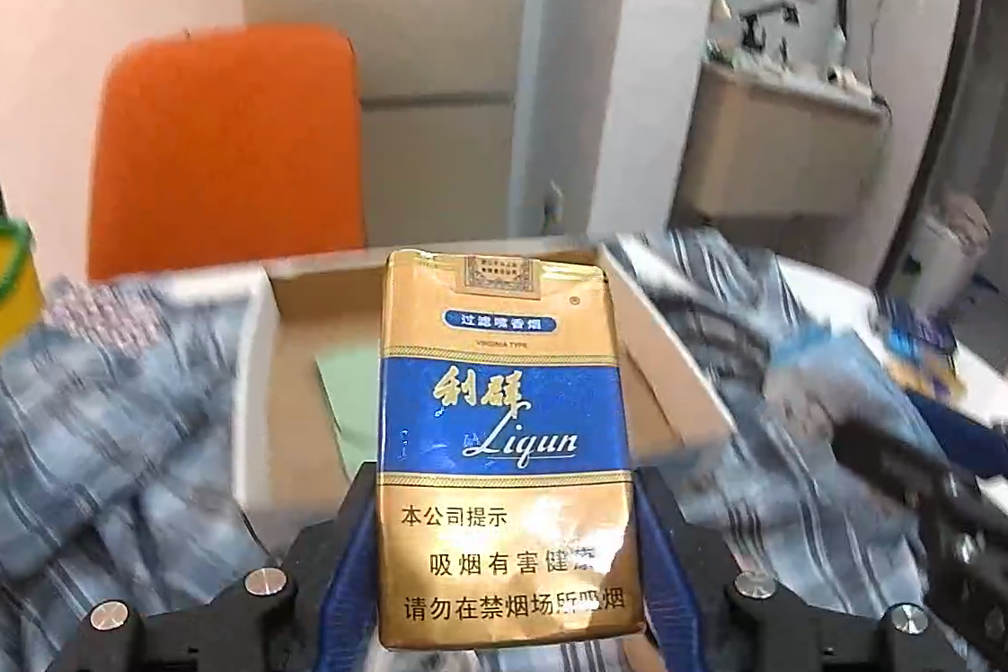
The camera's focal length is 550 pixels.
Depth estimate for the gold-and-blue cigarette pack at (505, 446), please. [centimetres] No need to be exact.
Approximately 11 cm.
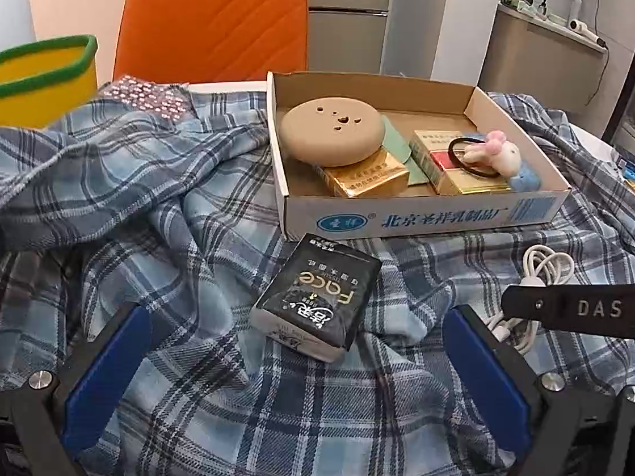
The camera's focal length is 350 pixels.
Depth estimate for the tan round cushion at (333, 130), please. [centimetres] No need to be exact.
Approximately 25 cm.
